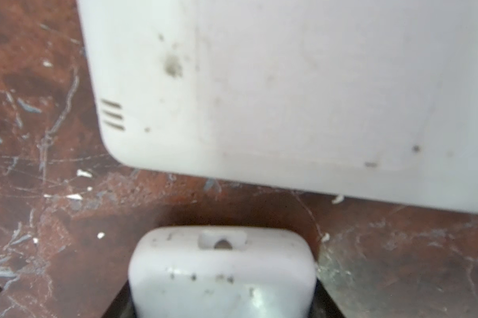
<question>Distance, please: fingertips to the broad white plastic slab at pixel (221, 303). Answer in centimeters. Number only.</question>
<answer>2.0</answer>
